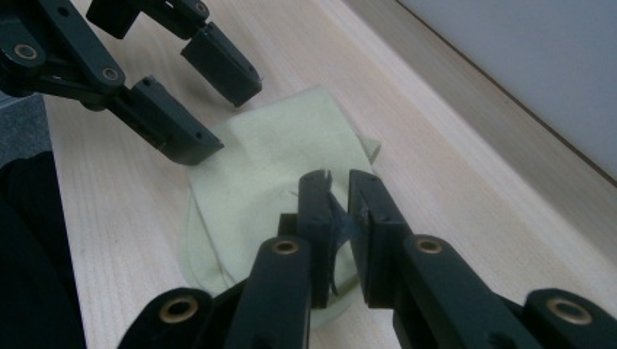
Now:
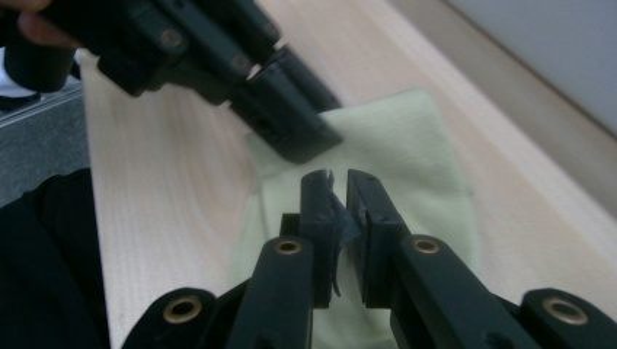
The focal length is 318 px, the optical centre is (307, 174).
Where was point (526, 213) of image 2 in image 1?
[428, 150]
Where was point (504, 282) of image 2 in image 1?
[407, 204]
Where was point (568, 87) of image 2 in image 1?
[465, 49]
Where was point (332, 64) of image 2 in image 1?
[273, 37]
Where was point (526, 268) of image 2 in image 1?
[425, 192]
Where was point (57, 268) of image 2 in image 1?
[24, 239]
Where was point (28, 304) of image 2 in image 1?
out of view
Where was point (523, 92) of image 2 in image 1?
[433, 55]
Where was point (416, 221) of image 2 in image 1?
[337, 160]
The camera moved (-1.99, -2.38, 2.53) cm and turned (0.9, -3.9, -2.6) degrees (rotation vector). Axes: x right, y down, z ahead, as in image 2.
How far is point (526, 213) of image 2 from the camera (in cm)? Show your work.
Match in image 1: (428, 150)
Lens distortion: small
With the camera's turn undone = (428, 150) rotated by (-0.9, 3.9, 2.6) degrees = (454, 161)
Shift in x = 454 - 526 = -72 px
Pixels from centre = 454 - 307 = 147 px
Depth = (focal length * move right - pixels from centre * move ahead) / shift = (318 * (-1.99) - 147 * 2.53) / (-72) = (-632.82 - 371.91) / (-72) = -1004.73 / (-72) = 14.0 cm
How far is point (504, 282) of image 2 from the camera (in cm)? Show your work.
Match in image 1: (407, 204)
Lens distortion: small
With the camera's turn undone = (407, 204) rotated by (-0.9, 3.9, 2.6) degrees = (430, 215)
Shift in x = 430 - 504 = -74 px
Pixels from centre = 430 - 307 = 123 px
Depth = (focal length * move right - pixels from centre * move ahead) / shift = (318 * (-1.99) - 123 * 2.53) / (-74) = (-632.82 - 311.19) / (-74) = -944.01 / (-74) = 12.8 cm
